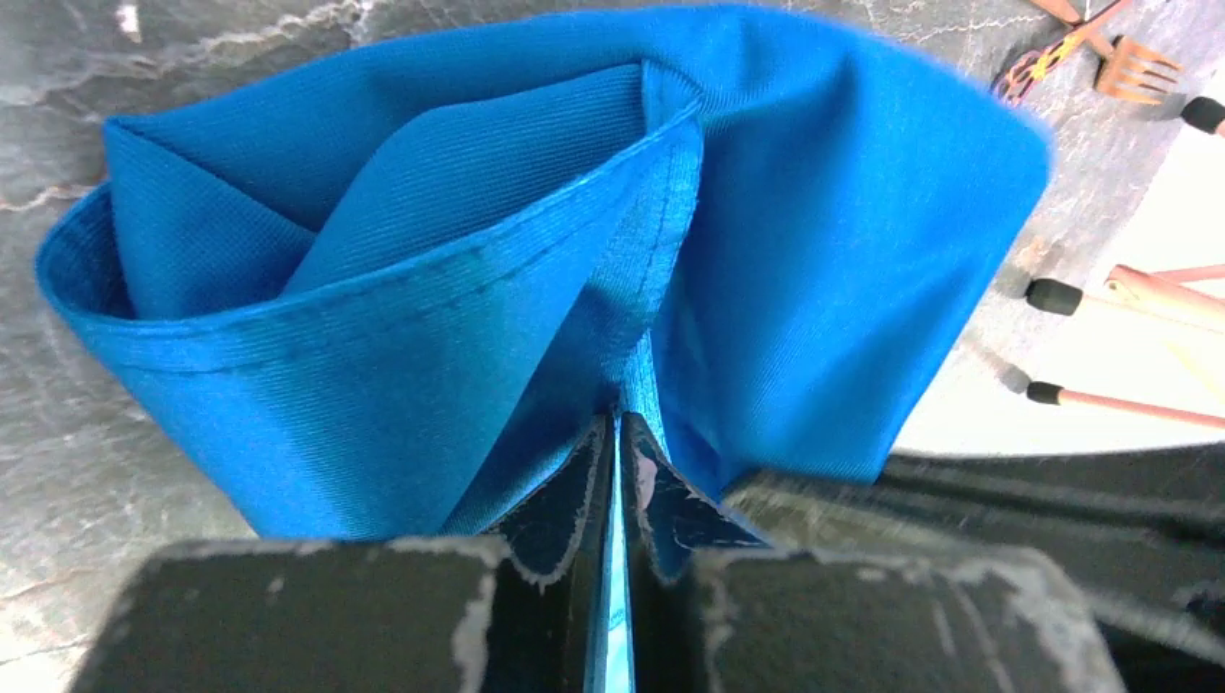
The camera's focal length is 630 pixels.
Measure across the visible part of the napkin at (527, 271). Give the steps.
Actual size ≈ 13.8 cm
Edges: (76, 332), (1035, 204)
Apparent size = √((1035 - 76)² + (332 - 204)²) = 968 px
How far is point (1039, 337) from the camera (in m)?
0.479
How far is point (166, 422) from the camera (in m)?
0.075
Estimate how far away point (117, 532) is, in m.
0.090
